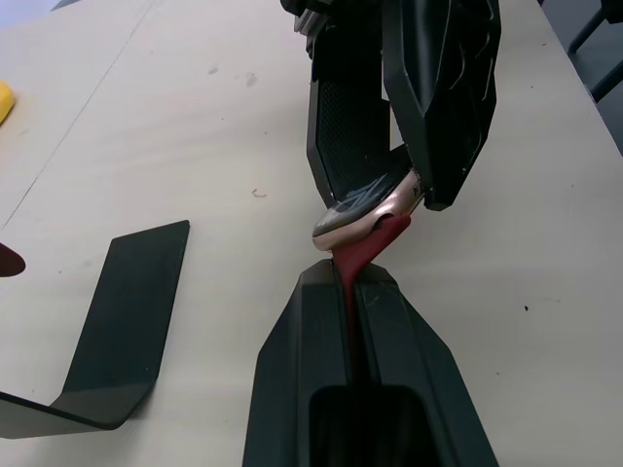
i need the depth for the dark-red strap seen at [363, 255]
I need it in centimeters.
Maybe 8.1 centimeters.

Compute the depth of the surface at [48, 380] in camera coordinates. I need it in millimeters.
Close to 218 millimeters.

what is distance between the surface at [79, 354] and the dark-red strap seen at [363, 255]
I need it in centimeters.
About 21.2 centimeters apart.

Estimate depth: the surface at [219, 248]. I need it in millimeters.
I'd estimate 237 millimeters.

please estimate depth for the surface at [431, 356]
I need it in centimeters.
The surface at [431, 356] sits about 6.4 centimeters away.

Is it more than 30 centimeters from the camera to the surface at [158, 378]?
no

